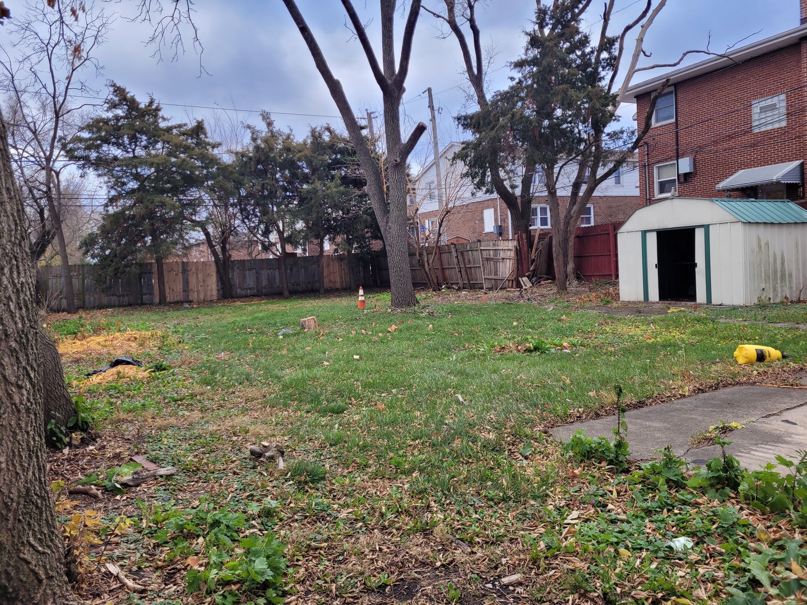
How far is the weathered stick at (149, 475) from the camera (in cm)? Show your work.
Edges: (118, 484), (175, 469)
Real size ≈ 32.6 cm
Size in the image = √((175 − 118)² + (484 − 469)²) = 59 px
Focal length ≈ 610 px
Depth = focal length × real size / size in the image = 610 × 32.6 / 59 = 337.1 cm
